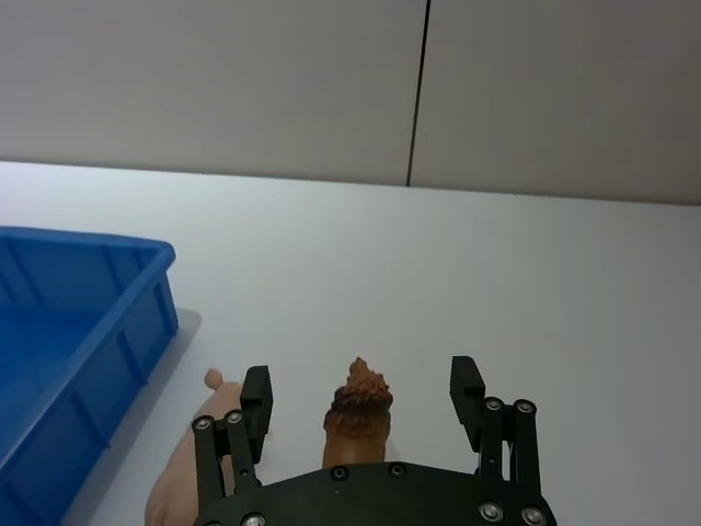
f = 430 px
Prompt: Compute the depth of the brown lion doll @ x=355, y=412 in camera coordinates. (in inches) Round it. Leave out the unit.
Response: 8

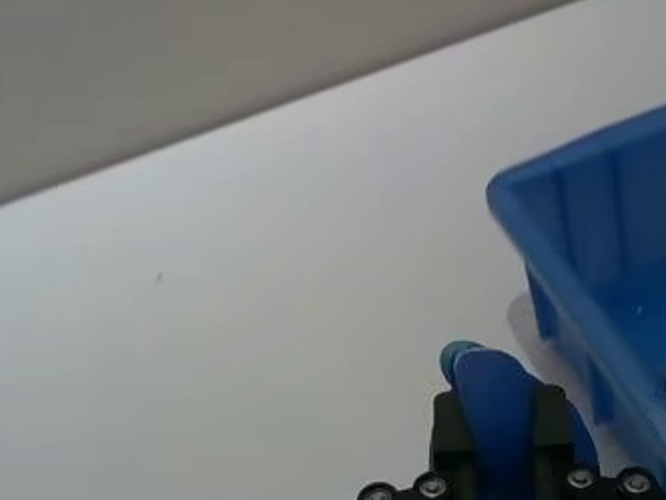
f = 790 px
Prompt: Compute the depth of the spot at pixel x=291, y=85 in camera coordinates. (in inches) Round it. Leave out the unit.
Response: 21

